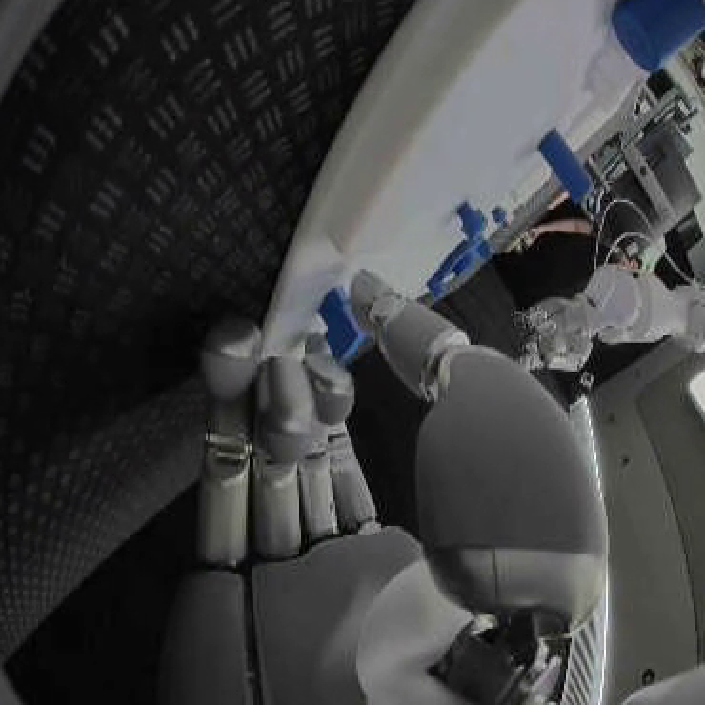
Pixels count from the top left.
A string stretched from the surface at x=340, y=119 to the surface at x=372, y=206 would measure 21 millimetres.
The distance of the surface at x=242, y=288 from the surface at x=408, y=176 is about 60 millimetres.
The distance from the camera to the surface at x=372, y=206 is 66 millimetres.
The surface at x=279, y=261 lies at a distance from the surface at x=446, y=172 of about 64 millimetres.
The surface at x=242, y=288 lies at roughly 83 millimetres from the camera.
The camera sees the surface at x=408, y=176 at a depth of 65 millimetres.
